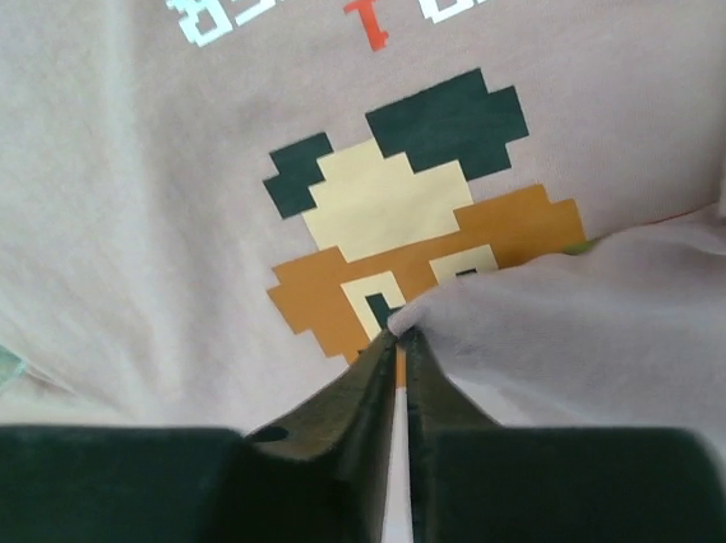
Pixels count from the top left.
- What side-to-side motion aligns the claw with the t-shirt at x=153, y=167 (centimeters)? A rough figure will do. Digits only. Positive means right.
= -8
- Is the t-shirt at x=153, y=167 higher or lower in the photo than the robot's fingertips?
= higher
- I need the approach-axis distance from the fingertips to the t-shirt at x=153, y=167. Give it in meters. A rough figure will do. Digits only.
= 0.05
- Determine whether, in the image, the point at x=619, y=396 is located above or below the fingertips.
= below
